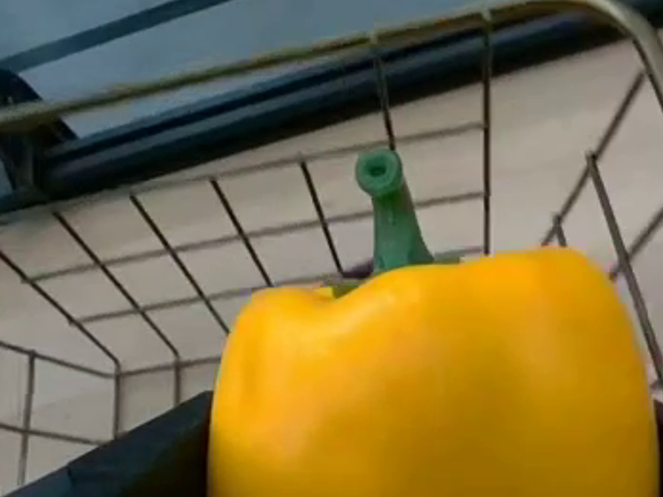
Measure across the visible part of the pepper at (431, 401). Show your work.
Physical size ≈ 6.2 cm
Endpoints: (214, 401), (650, 401)
Apparent size = 650 - 214 = 436 px
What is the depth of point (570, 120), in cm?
26.7
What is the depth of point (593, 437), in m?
0.080
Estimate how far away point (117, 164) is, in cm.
29.2
